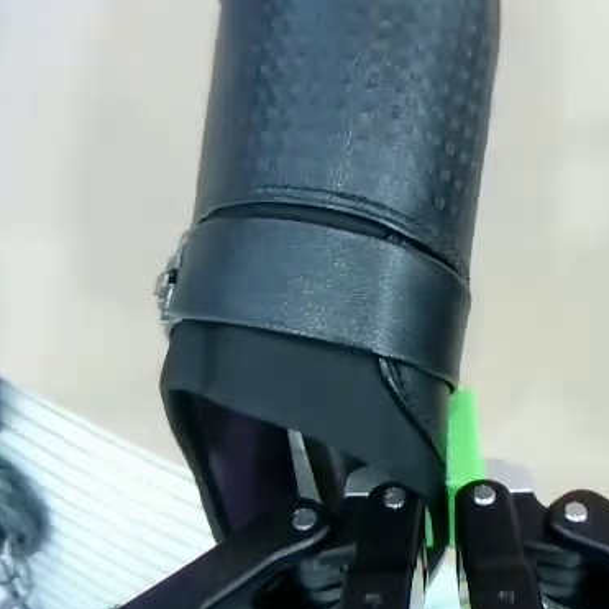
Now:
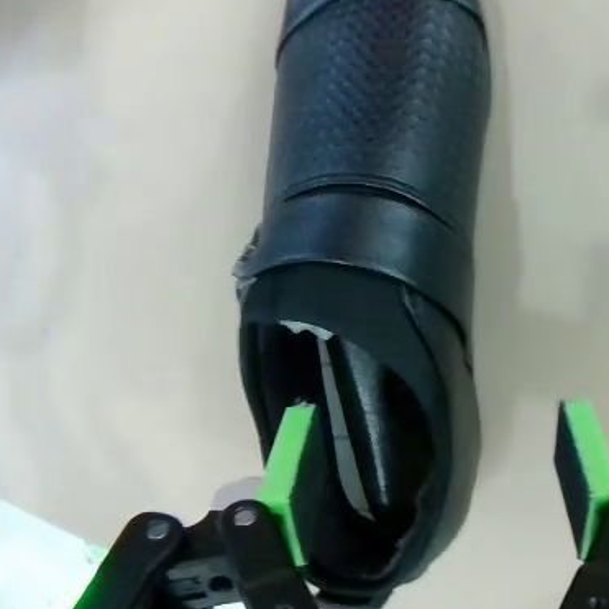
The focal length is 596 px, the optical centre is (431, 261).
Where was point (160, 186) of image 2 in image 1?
[39, 40]
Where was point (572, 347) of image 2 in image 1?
hidden
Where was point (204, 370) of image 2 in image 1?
[33, 182]
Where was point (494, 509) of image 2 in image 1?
hidden
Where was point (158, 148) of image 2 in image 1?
[46, 12]
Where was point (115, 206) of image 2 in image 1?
[7, 49]
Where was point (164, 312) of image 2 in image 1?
[18, 134]
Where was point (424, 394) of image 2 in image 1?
moved
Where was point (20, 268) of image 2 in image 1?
out of view
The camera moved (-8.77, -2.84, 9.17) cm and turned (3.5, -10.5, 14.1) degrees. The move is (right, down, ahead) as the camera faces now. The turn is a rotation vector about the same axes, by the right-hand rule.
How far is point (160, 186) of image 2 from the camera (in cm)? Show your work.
Same point in image 1: (39, 40)
Lens distortion: too large to triangulate
Estimated depth ≈ 27.5 cm
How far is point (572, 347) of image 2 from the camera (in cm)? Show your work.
Same point in image 1: hidden, so can't triangulate
Estimated depth ≈ 23.8 cm
